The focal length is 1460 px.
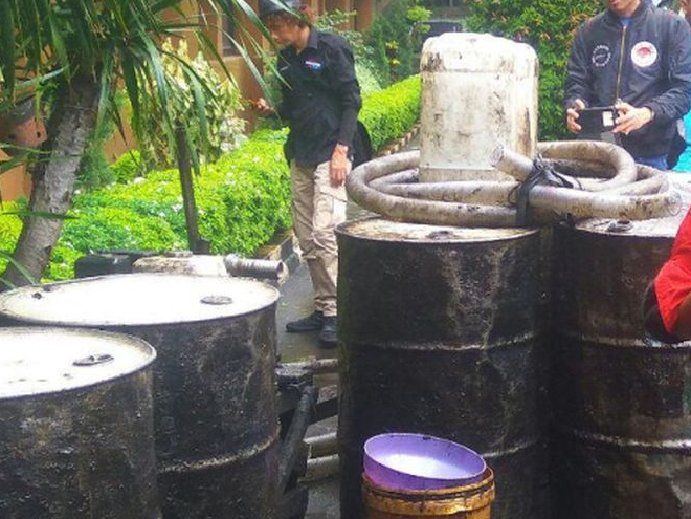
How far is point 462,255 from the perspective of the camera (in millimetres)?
4886

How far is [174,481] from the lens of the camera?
11.7 ft

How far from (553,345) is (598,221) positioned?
1.65 ft

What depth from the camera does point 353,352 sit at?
511cm

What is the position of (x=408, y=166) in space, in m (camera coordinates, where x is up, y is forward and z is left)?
(0.39, 6.09, -0.27)

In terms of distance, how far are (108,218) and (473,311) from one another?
381 centimetres

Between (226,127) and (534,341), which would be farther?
(226,127)

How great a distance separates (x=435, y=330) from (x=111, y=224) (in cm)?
346

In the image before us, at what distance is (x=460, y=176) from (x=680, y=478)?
142 cm

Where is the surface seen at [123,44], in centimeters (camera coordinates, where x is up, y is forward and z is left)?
(67, 460, 70)

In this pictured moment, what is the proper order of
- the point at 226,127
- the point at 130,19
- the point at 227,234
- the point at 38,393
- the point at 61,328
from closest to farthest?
the point at 38,393 → the point at 61,328 → the point at 130,19 → the point at 227,234 → the point at 226,127

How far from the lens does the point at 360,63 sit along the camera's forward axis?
2533 centimetres

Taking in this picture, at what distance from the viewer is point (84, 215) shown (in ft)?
27.4

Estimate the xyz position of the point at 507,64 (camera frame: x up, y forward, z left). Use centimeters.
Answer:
(74, 555, -62)

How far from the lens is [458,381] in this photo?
496cm

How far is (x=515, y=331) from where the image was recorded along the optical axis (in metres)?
5.04

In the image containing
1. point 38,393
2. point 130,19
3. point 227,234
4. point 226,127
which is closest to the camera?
point 38,393

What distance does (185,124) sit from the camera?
521 cm

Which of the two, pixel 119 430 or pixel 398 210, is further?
pixel 398 210

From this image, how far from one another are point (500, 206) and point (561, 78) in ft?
32.5

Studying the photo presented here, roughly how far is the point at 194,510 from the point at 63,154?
1689 millimetres

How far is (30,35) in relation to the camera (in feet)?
12.3

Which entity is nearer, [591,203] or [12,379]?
[12,379]
